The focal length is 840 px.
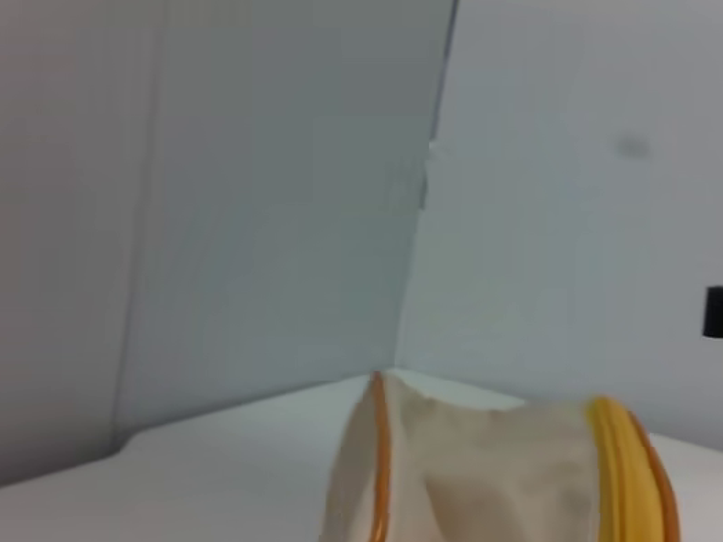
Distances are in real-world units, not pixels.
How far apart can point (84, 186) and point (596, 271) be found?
525mm

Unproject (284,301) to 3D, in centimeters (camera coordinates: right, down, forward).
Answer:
(-6.6, 2.6, 72.1)

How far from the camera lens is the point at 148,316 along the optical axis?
573 mm

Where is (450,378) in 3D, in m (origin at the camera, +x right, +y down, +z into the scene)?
(0.096, 0.117, 0.912)

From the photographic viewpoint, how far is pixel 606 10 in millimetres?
824

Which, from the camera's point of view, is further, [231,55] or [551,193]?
[551,193]

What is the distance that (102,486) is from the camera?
0.48 metres

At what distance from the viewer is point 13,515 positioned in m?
0.43

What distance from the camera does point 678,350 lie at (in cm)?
81.4

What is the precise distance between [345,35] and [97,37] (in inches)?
11.07

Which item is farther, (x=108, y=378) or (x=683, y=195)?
(x=683, y=195)

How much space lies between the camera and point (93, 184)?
51.1 cm

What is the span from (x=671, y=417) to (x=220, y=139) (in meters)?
0.51

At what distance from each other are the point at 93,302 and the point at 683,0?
60.2 cm

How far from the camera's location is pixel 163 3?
0.54 meters

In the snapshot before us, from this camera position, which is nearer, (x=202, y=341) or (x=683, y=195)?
(x=202, y=341)

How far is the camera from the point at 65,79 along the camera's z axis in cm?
48.0

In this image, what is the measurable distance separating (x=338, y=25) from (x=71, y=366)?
37.1 cm

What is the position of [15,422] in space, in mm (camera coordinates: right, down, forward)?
(-203, 89, 490)

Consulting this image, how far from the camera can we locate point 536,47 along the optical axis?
0.85 meters

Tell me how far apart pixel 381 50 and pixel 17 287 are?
43.5cm

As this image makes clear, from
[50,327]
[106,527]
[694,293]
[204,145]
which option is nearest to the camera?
[106,527]

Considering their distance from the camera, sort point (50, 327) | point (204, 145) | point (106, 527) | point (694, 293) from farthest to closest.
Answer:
point (694, 293) > point (204, 145) > point (50, 327) > point (106, 527)
